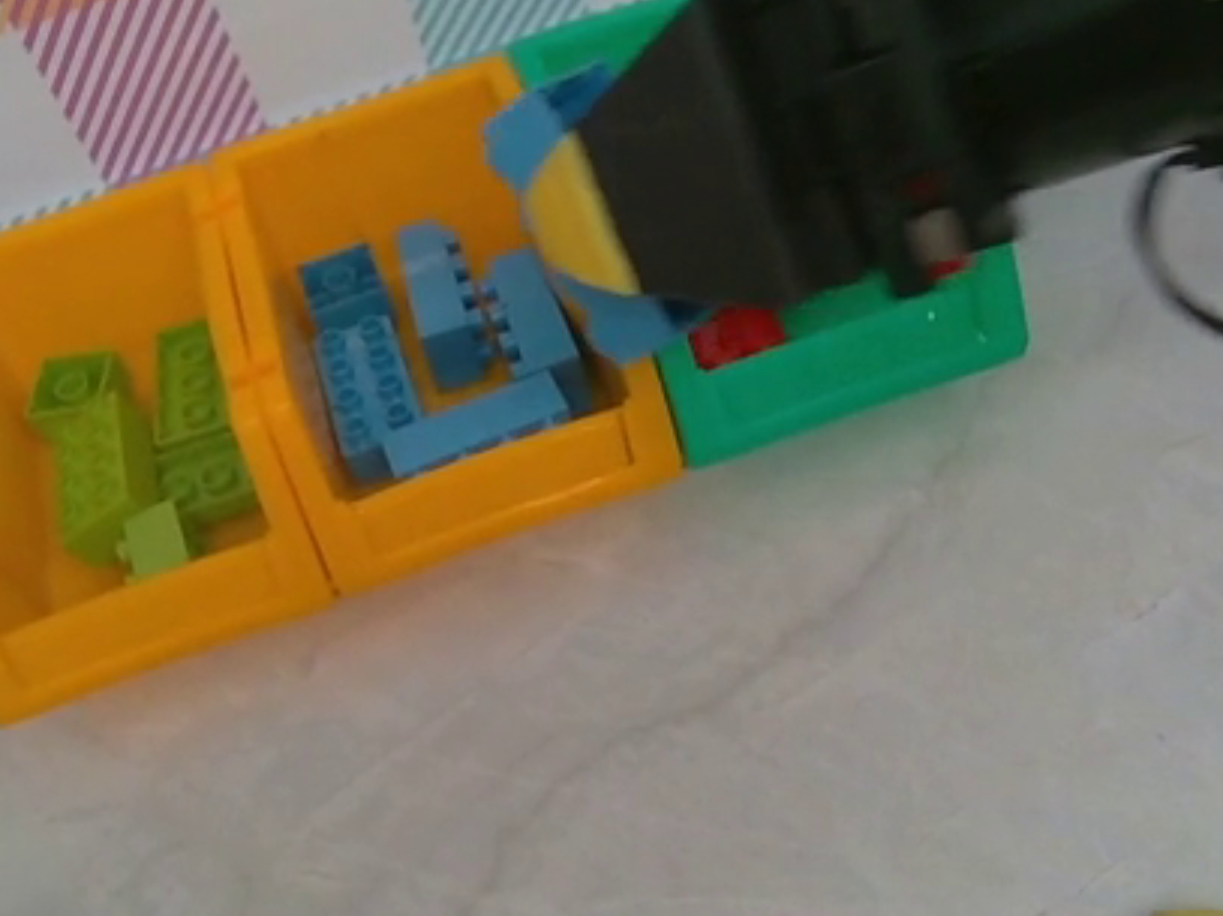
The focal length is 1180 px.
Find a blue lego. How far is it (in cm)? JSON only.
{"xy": [521, 406], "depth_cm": 40.3}
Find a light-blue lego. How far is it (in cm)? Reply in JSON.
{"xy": [347, 292], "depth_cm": 46.5}
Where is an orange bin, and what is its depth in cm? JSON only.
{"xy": [40, 629], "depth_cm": 37.7}
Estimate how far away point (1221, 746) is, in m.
0.331
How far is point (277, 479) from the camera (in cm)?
36.8
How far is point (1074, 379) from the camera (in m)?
0.410
